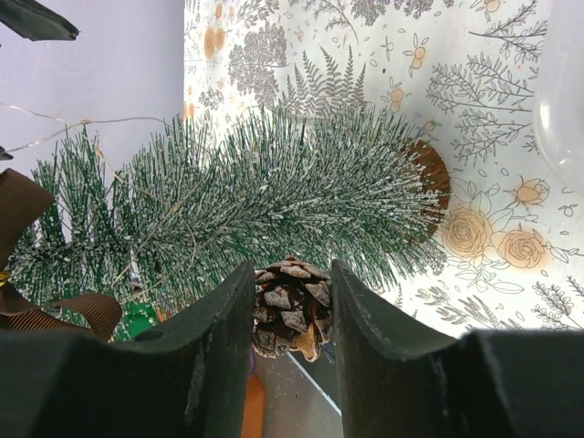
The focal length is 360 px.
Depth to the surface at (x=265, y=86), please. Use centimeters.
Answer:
roughly 47 centimeters
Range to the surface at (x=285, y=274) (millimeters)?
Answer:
roughly 140 millimeters
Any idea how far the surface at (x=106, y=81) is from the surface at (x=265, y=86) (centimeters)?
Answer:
roughly 41 centimeters
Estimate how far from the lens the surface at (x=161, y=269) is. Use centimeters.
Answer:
roughly 19 centimeters
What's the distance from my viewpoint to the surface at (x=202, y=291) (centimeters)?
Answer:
roughly 20 centimeters
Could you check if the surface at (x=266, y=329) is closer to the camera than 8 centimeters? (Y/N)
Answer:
N
